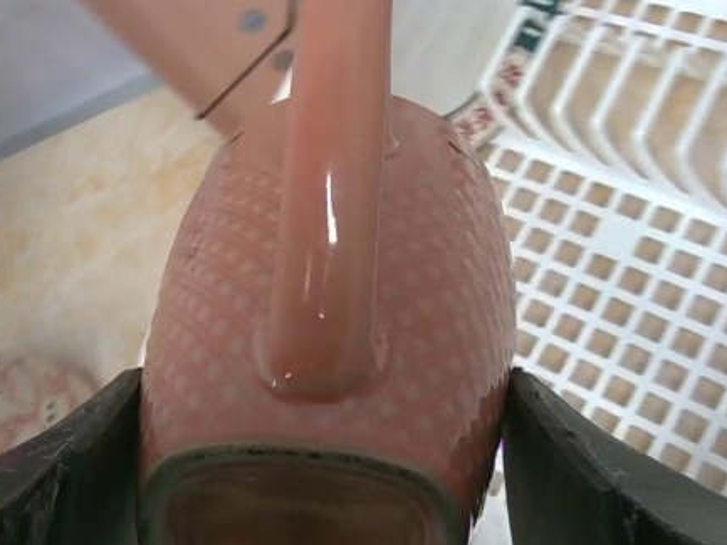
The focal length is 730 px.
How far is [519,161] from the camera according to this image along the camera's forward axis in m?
0.46

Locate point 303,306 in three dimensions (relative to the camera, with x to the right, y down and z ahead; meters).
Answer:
(-0.008, 0.005, 0.100)

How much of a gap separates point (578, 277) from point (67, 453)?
371mm

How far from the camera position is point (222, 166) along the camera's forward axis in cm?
13.6

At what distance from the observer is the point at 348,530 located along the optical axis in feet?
0.37

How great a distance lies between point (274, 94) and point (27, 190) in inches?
10.00

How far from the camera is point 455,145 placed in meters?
0.14

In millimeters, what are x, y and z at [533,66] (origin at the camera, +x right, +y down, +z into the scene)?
(108, -131, 466)

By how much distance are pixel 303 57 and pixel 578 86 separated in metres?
0.38

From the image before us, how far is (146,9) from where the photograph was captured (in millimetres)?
454

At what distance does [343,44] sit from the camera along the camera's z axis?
10.8 centimetres

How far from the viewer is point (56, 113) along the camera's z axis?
2.112ft

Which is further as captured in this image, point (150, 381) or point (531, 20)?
point (531, 20)

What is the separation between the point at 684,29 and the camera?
43.9cm

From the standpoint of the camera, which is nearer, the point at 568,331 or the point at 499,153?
the point at 568,331

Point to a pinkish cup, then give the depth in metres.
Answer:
[220, 316], 0.112 metres

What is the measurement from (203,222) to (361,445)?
0.168ft

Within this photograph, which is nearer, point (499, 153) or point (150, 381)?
point (150, 381)
